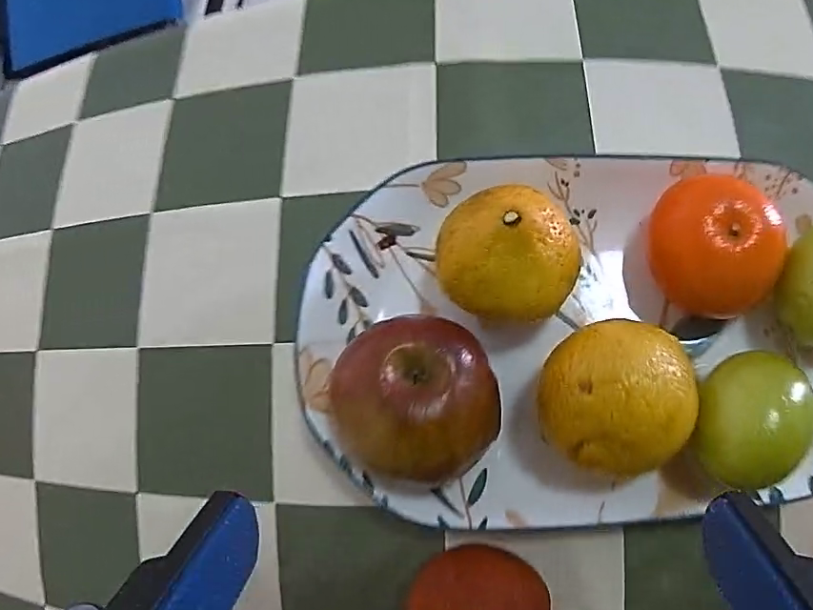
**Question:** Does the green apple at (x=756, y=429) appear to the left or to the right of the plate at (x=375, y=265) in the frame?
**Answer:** right

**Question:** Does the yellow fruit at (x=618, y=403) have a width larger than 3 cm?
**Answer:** yep

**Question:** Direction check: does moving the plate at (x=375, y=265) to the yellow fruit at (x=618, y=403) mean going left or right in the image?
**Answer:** right

